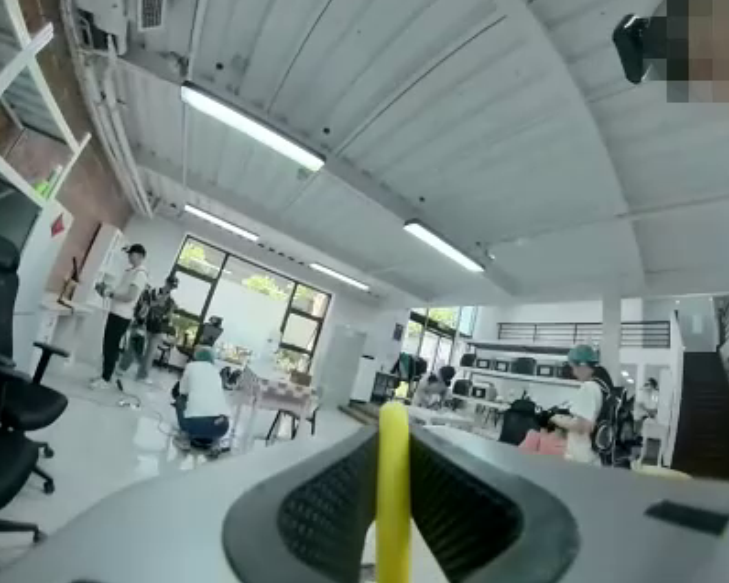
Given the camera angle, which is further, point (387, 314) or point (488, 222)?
point (387, 314)

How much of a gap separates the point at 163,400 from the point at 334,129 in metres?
3.62

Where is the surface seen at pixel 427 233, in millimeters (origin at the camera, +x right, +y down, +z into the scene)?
(611, -566, 2604)

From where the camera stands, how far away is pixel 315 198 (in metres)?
3.22

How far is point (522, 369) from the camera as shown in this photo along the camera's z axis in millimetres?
3117

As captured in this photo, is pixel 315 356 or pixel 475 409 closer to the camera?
pixel 475 409

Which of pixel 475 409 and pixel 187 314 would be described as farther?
pixel 187 314

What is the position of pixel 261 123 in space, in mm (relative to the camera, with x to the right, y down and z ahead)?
(-750, -1183, 1739)

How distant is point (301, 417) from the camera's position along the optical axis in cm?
262.6

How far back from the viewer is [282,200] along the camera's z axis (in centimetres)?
348.1

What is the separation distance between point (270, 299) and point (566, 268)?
4.89 meters

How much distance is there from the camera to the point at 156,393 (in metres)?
3.08

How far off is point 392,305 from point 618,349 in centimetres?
366.9

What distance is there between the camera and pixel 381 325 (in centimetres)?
524.3

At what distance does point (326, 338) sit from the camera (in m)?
5.33

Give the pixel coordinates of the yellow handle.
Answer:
(394, 521)

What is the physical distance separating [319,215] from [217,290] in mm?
2579

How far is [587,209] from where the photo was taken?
78.82 inches
